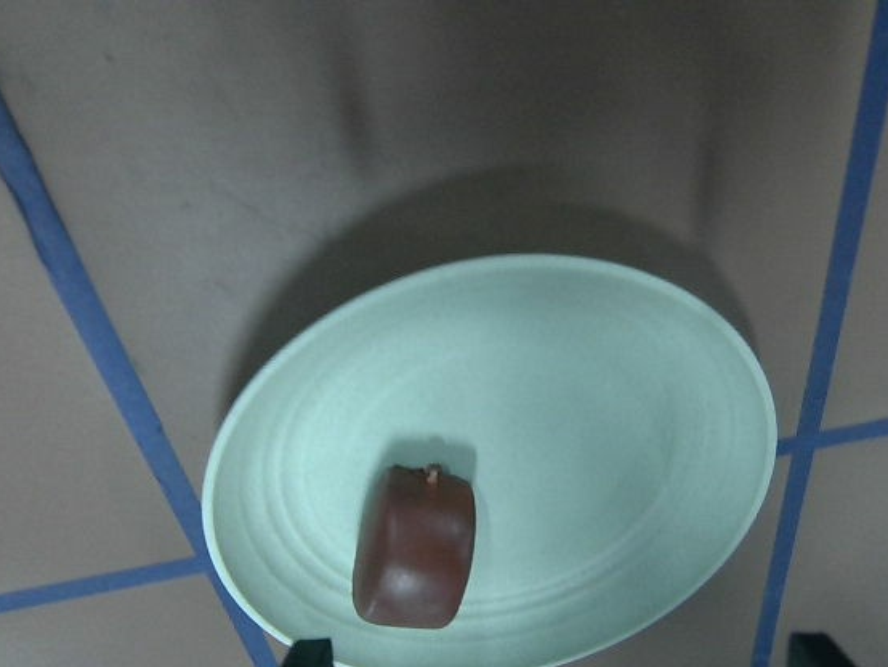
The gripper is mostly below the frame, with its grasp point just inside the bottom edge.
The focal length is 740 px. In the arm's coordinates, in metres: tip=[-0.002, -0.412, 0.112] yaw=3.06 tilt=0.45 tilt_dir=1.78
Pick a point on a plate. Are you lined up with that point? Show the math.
Plate: pixel (601, 409)
Spot straight below the gripper: (488, 384)
Gap right in the picture ~ 0.041 m
Gap up in the picture ~ -0.016 m
Picture right, in the arm's axes = (cos(yaw), sin(yaw)) = (cos(3.06), sin(3.06)) = (-0.997, 0.082)
Picture up, in the arm's axes = (-sin(yaw), cos(yaw)) = (-0.082, -0.997)
Move = gap right * picture right + gap up * picture up = 0.041 * (-0.997, 0.082) + (-0.016) * (-0.082, -0.997) = (-0.040, 0.019) m
Target = tip + move = (-0.002, -0.412) + (-0.040, 0.019) = (-0.042, -0.393) m
Length of the move = sqrt((-0.040)**2 + 0.019**2) = 0.044 m
Lined up (within 0.02 m)? 0.044 >= 0.02, so no
